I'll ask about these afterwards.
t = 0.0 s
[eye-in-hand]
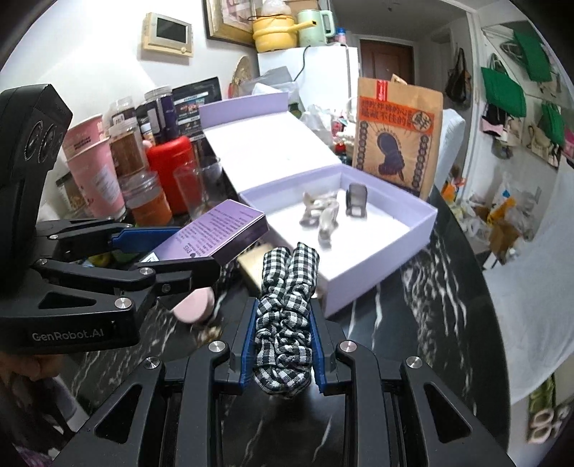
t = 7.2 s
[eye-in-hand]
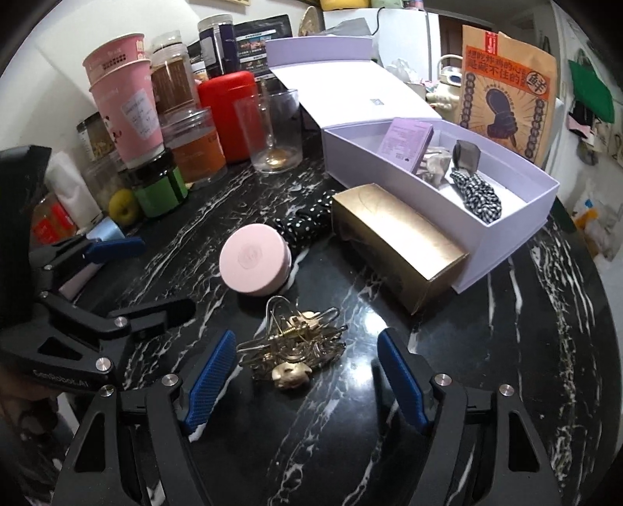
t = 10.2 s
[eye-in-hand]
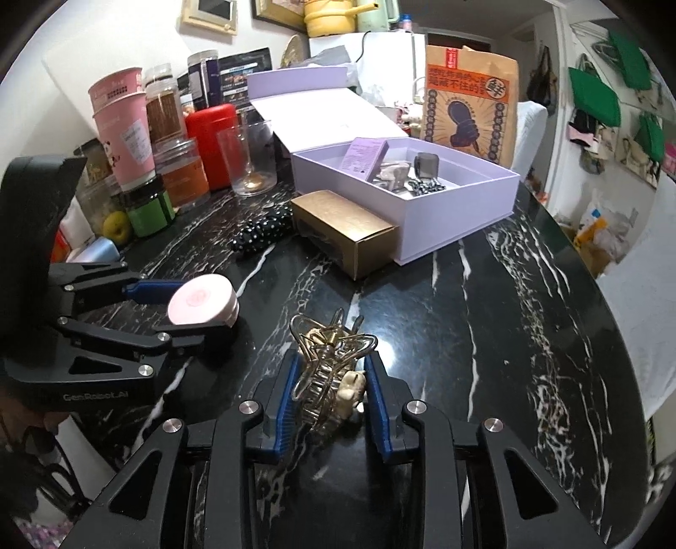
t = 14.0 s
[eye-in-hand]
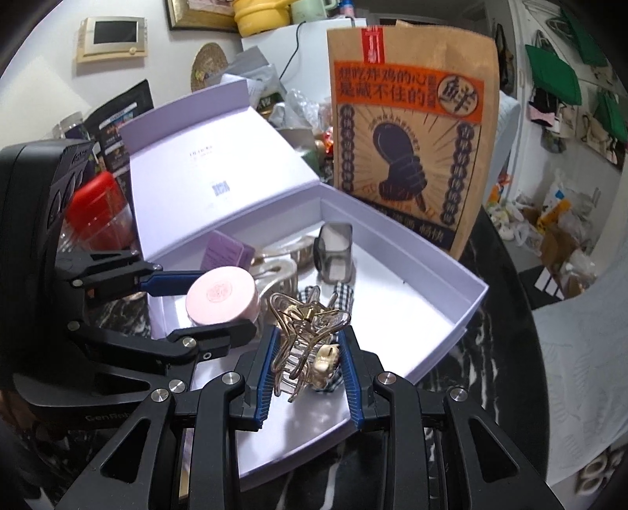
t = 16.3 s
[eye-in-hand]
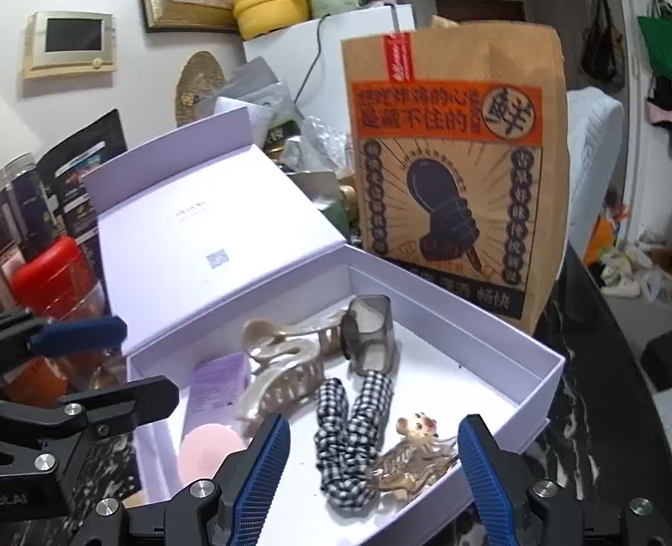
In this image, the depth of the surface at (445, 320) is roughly 0.23 meters.
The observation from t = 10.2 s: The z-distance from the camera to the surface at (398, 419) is 0.07 meters.
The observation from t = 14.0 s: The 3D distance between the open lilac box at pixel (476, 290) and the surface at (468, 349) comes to 0.06 meters.
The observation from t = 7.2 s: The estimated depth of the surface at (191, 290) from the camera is 0.18 meters.
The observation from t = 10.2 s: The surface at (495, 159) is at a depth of 0.31 meters.
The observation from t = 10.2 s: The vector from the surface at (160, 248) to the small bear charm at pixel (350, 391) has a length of 0.30 meters.
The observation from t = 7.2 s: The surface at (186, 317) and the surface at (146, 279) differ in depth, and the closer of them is the surface at (186, 317).
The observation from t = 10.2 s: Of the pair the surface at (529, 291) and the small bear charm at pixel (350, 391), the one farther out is the surface at (529, 291).
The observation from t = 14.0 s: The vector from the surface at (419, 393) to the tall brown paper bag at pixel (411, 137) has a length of 0.19 meters.
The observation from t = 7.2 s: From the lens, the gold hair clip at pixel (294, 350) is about 0.12 meters away.
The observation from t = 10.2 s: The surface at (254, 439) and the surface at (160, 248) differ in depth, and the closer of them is the surface at (254, 439).
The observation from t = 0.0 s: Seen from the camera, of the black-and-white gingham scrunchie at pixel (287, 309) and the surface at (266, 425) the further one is the surface at (266, 425).
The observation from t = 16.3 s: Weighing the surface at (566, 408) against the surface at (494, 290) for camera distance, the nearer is the surface at (566, 408).
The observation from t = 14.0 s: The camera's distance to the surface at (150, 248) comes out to 0.22 meters.
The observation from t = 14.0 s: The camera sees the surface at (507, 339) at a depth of 0.16 meters.
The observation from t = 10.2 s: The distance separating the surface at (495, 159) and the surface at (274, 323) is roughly 0.39 meters.
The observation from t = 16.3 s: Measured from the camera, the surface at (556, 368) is 0.15 meters away.
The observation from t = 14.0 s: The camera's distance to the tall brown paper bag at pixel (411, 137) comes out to 0.17 meters.
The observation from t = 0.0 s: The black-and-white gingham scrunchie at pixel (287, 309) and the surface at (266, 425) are 0.13 meters apart.
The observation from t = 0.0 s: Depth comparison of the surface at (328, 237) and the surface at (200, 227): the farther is the surface at (328, 237).
